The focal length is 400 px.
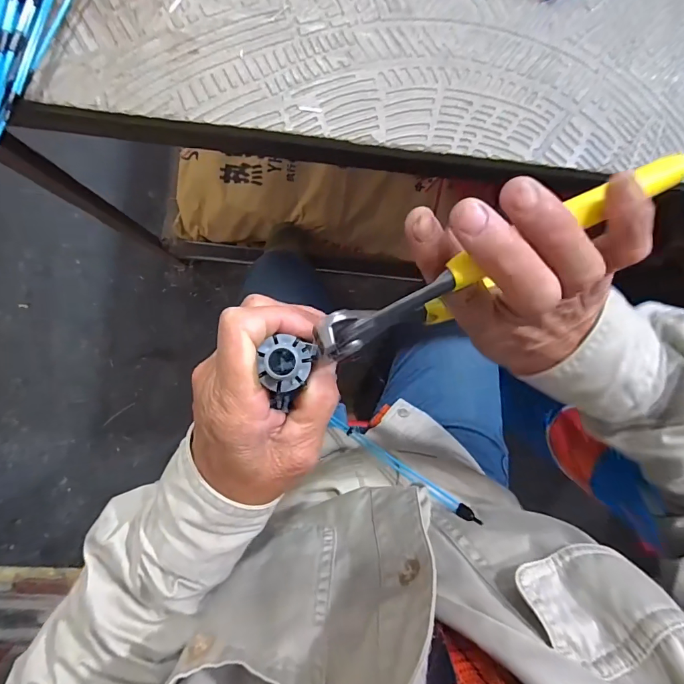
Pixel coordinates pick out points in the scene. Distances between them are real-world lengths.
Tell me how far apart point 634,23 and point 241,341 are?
0.387 metres

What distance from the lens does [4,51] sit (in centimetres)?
23.5

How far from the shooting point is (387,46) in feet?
0.936

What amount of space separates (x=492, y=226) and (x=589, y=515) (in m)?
1.066

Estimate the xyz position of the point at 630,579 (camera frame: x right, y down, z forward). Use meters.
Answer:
(0.136, 0.112, 0.199)

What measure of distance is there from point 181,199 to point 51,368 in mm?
546

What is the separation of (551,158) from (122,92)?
31.0 cm

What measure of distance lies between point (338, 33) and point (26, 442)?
1.121 m

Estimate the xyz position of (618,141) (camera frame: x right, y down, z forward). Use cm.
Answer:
(20.9, -15.3, 30.6)

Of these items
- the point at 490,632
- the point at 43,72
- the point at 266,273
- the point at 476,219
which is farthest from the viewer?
the point at 266,273

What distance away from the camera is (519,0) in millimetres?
296

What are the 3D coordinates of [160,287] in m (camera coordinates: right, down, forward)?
(-0.454, -0.138, 0.980)

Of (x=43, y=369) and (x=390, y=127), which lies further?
(x=43, y=369)

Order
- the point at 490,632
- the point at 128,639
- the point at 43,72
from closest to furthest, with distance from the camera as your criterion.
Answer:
the point at 490,632 → the point at 128,639 → the point at 43,72

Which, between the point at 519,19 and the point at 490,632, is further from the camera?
the point at 519,19

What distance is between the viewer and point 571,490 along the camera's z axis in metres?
0.990

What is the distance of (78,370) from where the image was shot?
0.984 m

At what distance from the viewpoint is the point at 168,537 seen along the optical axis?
0.678 feet

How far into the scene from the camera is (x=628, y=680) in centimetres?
17.7

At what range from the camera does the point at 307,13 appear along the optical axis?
27.7 centimetres

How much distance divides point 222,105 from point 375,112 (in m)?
0.108

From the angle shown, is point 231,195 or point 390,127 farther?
point 231,195

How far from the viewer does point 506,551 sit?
0.242 metres
